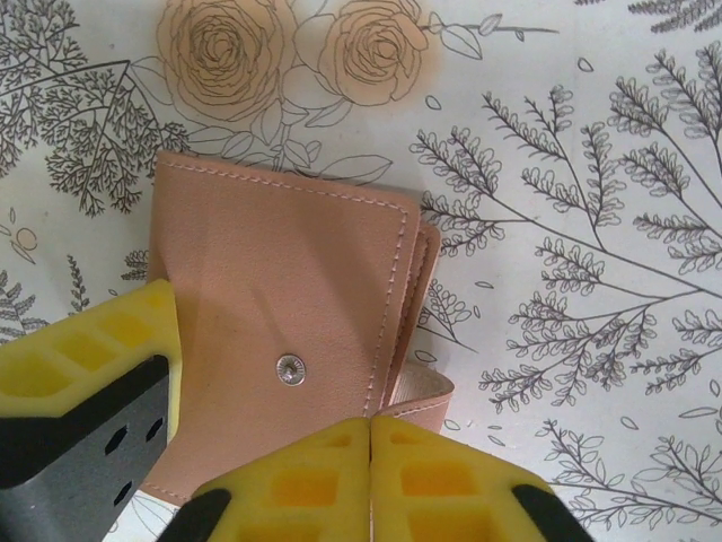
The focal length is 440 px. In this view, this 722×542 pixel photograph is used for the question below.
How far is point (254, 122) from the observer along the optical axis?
123 millimetres

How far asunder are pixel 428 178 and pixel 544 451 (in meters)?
0.088

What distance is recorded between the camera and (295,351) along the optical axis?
12.0 centimetres

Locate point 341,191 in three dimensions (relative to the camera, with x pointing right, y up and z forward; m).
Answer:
(-0.006, 0.020, 0.113)

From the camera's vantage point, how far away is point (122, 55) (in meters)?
0.125

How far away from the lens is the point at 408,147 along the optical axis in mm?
118

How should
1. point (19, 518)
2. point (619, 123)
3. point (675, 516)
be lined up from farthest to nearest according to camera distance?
point (675, 516) > point (619, 123) > point (19, 518)

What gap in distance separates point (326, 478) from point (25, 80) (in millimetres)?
145

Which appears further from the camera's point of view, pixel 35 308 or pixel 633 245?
pixel 35 308

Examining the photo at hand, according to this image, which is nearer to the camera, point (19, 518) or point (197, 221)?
point (19, 518)

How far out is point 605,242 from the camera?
11.6 cm

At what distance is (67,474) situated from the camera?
7.4cm

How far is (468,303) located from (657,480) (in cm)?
7.7

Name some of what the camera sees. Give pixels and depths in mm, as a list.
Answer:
- card holder [283, 272]: 117 mm

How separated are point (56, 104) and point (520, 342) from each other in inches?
6.06

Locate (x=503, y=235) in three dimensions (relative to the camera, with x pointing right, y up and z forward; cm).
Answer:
(3.8, 1.0, 11.9)

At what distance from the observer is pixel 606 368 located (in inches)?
4.85

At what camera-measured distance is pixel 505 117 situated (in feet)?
0.371
